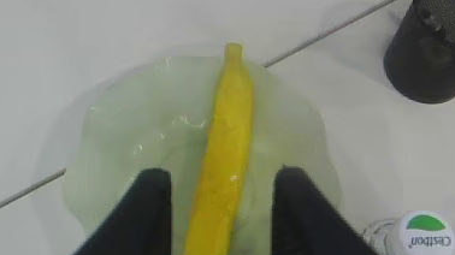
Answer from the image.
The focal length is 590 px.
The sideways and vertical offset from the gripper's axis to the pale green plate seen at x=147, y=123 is 6.3 cm left and 17.6 cm down.
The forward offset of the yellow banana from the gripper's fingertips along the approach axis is 33.1 cm.
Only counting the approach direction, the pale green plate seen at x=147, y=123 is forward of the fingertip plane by 37.5 cm.
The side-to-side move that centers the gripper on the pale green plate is 6.3 cm left.
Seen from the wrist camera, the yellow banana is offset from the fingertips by 0.7 cm right.
